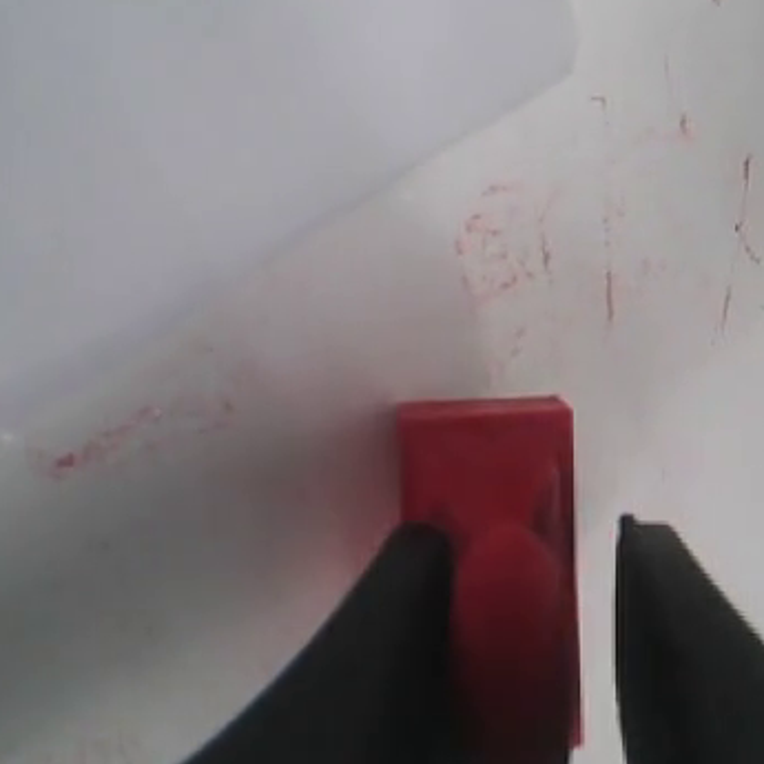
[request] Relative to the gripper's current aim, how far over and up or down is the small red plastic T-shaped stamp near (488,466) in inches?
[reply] left 0.2, up 0.4
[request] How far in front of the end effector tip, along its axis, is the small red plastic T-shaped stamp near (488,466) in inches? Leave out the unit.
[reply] 0.4
